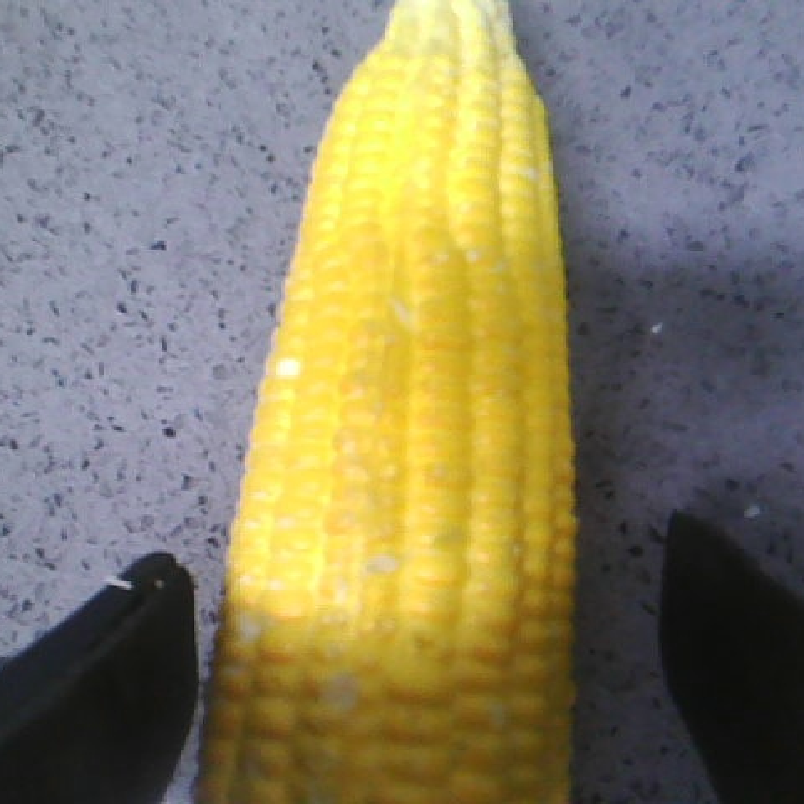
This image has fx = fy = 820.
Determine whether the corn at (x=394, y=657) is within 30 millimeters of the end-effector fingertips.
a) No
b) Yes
b
